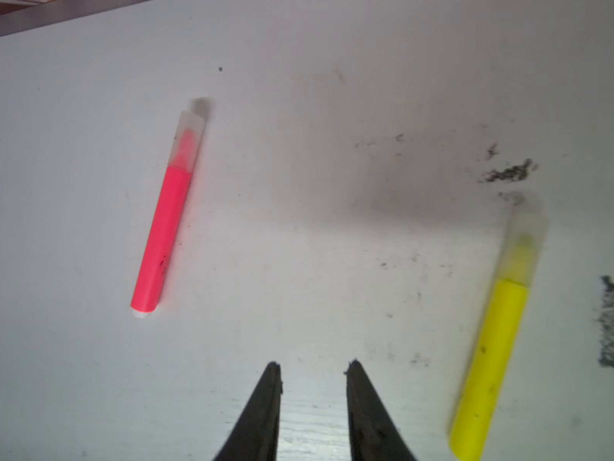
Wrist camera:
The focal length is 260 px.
Would the yellow pen at (528, 224) remain out ahead of the end effector after it moves 10 centimetres forward? Return a boolean.

false

Am I to the right of the yellow pen at (528, 224), meaning I should slide left? Return a boolean.

false

To have my jaws aim straight at the yellow pen at (528, 224), which way in my camera view: up or down? Use a full sentence.

In my own camera frame, to point at the yellow pen at (528, 224) I have to go up.

